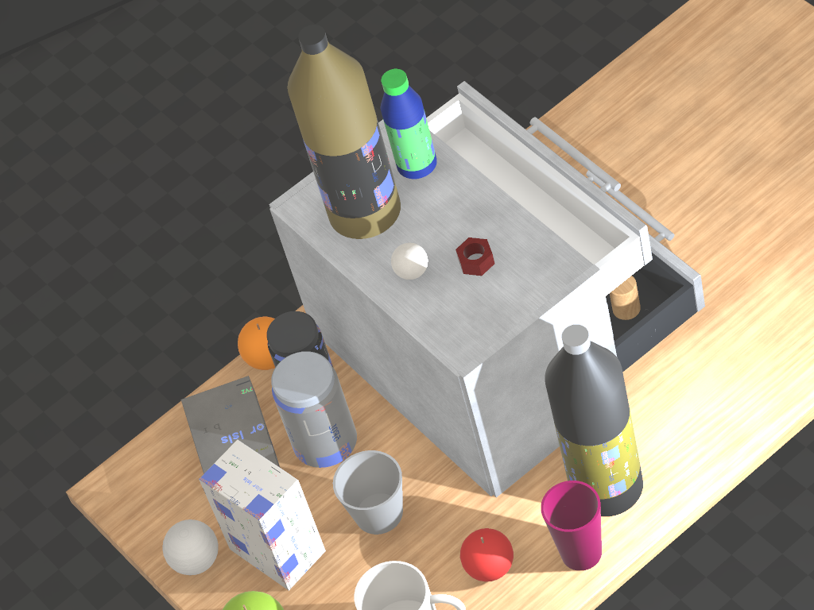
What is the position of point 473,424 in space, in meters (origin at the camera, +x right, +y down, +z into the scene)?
(0.077, 0.138, 2.973)

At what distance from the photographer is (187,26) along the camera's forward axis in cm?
481.5

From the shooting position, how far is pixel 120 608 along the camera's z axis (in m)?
4.080

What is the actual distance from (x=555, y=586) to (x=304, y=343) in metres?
0.424

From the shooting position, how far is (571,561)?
2994mm

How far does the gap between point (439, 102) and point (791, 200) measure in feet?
4.598

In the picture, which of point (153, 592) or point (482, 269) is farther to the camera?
point (153, 592)

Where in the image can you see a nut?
[471, 249]

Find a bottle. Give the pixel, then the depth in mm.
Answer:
(343, 138), 2890 mm

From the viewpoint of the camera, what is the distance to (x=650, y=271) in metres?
3.206

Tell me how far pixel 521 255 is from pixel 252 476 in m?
0.403

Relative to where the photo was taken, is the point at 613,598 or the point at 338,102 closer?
the point at 338,102

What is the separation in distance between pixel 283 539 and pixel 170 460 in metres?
0.270

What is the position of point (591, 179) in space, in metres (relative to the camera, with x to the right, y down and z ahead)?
(0.236, -0.161, 3.294)

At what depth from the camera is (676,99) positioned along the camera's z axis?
3.413 m

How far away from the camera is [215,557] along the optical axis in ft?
10.116

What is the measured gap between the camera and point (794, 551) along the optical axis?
154.69 inches

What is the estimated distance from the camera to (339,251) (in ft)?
9.942

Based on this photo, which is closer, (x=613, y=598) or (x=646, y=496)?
(x=646, y=496)
